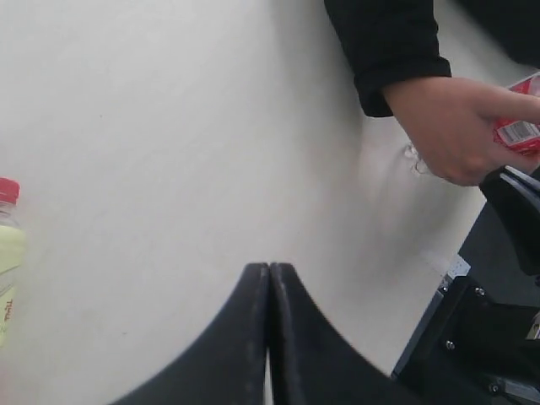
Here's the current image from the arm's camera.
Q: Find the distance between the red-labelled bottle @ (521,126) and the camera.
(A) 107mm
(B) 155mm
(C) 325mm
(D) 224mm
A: C
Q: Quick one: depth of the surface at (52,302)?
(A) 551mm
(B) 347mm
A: B
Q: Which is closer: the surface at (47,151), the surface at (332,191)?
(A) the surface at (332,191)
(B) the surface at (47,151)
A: B
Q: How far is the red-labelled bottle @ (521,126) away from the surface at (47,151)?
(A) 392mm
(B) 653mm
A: A
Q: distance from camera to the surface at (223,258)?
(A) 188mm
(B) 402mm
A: B
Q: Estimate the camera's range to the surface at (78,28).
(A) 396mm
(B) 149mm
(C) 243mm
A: A
